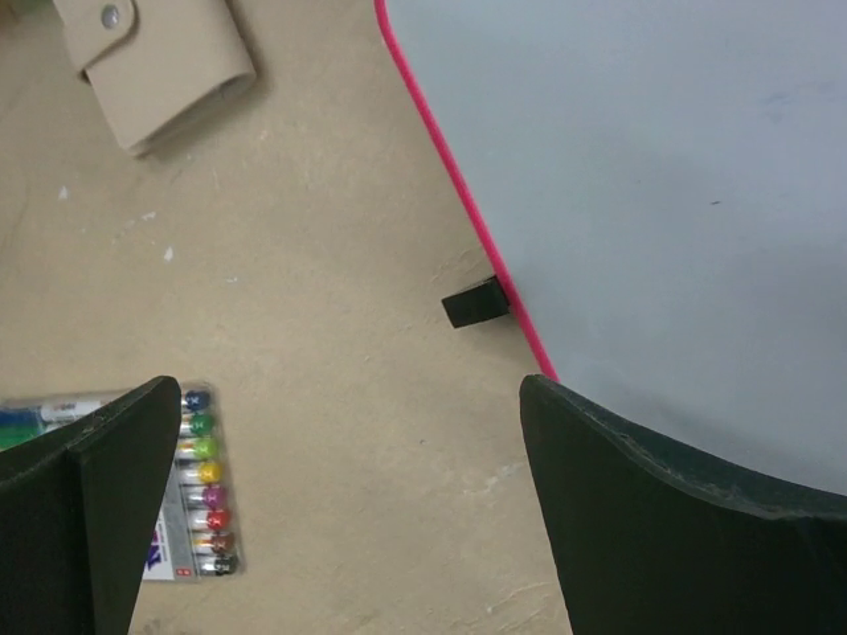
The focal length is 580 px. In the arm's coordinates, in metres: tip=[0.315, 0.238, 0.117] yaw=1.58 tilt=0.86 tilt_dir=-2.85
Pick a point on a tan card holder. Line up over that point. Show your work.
Tan card holder: pixel (155, 49)
Where the gripper would land: (426, 344)
Offset right in the image ≈ -0.116 m
Offset up in the image ≈ 0.129 m
Image right, in the arm's axes = (cos(yaw), sin(yaw)) = (cos(1.58), sin(1.58)) = (-0.009, 1.000)
Image up, in the arm's axes = (-sin(yaw), cos(yaw)) = (-1.000, -0.009)
Move = offset right × image right + offset up × image up = -0.116 × (-0.009, 1.000) + 0.129 × (-1.000, -0.009) = (-0.128, -0.117) m
Target = tip + move = (0.315, 0.238) + (-0.128, -0.117) = (0.187, 0.121) m
Distance to move = √((-0.128)² + (-0.117)²) = 0.173 m
Lined up to begin with (within 0.02 m)? 0.173 ≥ 0.02, so no
